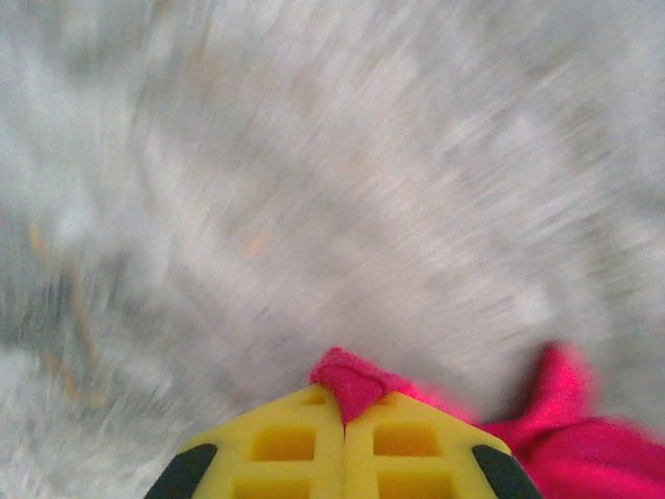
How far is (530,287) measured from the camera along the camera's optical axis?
270 millimetres

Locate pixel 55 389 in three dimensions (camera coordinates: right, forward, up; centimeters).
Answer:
(-10.3, 14.7, -5.1)

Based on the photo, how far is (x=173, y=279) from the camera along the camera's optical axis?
0.16 metres

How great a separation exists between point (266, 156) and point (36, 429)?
13.5 centimetres

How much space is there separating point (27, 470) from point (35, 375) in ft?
0.11

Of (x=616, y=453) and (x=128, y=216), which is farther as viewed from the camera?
(x=616, y=453)

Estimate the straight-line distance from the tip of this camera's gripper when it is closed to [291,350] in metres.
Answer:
0.10

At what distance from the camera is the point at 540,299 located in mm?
276

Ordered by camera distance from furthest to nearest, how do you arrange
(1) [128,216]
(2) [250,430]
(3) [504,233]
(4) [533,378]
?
(4) [533,378] → (3) [504,233] → (1) [128,216] → (2) [250,430]

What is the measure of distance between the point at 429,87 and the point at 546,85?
10.0cm

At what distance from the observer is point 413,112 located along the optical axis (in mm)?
215

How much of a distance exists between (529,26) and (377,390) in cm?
26.5

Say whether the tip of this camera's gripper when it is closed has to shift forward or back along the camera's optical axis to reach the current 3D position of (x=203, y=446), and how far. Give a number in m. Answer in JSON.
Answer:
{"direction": "back", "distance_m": 0.030}

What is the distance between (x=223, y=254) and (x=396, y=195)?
3.68 inches

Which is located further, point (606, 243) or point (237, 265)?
point (606, 243)

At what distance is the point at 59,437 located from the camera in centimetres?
14.8

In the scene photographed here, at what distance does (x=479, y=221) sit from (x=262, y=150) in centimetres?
13.7

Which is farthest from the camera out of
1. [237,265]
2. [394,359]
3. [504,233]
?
[504,233]

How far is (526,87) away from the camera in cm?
25.6

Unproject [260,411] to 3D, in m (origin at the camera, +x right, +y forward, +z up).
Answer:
(-0.014, 0.074, -0.029)

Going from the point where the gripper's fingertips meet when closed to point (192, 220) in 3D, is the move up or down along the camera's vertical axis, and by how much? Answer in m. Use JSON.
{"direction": "up", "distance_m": 0.047}

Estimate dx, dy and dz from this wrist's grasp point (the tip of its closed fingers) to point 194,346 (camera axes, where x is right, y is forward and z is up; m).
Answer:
(-0.061, 0.076, -0.005)

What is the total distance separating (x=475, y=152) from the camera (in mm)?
238

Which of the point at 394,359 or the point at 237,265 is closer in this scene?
the point at 237,265

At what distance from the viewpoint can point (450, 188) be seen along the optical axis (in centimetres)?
23.0

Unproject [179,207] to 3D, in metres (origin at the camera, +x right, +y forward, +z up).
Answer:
(-0.063, 0.163, 0.017)

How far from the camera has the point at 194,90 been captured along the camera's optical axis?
0.535 feet
